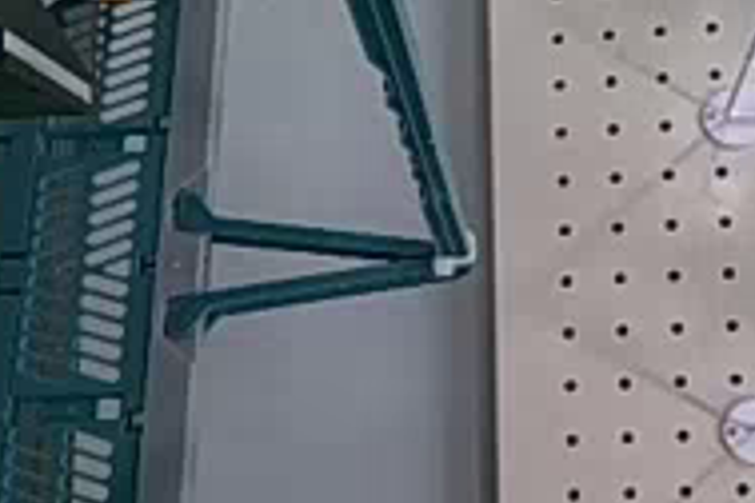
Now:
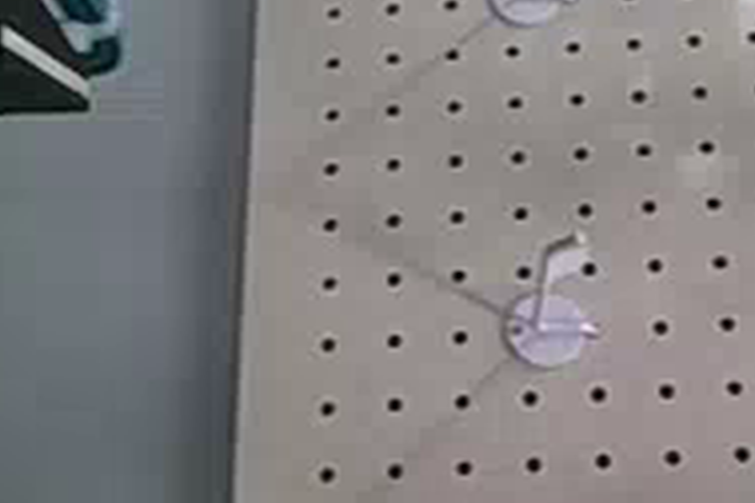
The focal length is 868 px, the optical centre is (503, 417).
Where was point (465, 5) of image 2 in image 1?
[678, 126]
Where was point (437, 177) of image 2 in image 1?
[659, 290]
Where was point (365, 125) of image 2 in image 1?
[594, 241]
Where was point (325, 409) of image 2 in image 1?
[572, 495]
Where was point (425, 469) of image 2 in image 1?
out of view
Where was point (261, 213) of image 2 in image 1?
[508, 321]
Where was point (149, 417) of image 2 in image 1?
[413, 487]
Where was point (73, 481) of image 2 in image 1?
out of view
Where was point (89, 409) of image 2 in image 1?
[362, 479]
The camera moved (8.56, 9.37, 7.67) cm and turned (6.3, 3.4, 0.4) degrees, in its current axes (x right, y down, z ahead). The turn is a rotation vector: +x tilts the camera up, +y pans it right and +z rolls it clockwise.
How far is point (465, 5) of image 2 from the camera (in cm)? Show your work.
Same point in image 1: (678, 126)
Lens distortion: small
Corrected for the turn = (678, 126) rotated by (-6.3, -3.4, -0.4) degrees = (619, 230)
Parallax in y = 230 - 5 = 225 px
Pixels from centre = 230 - 417 = -187 px
Depth = (focal length * move down - pixels from centre * move ahead) / parallax = (868 * 9.37 - (-187) * 7.67) / 225 = (8133.16 - (-1434.29)) / 225 = 9567.45 / 225 = 42.5 cm
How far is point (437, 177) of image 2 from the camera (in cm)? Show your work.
Same point in image 1: (659, 290)
Lens distortion: small
Corrected for the turn = (659, 290) rotated by (-6.3, -3.4, -0.4) degrees = (604, 386)
Parallax in y = 386 - 177 = 209 px
Pixels from centre = 386 - 417 = -31 px
Depth = (focal length * move down - pixels from centre * move ahead) / parallax = (868 * 9.37 - (-31) * 7.67) / 209 = (8133.16 - (-237.77)) / 209 = 8370.93 / 209 = 40.1 cm
